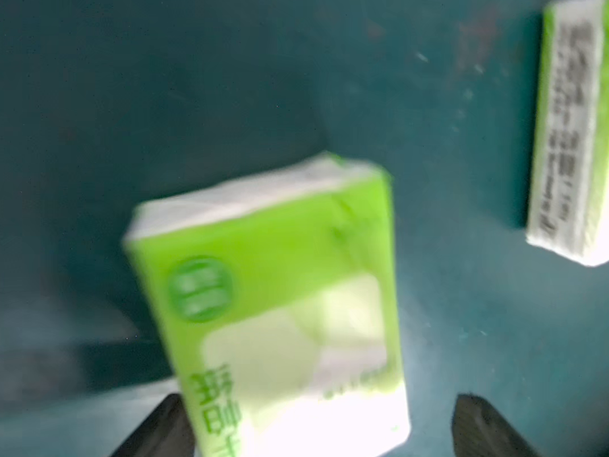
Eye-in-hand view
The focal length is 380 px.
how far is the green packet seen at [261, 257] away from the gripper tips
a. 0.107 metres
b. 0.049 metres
b.
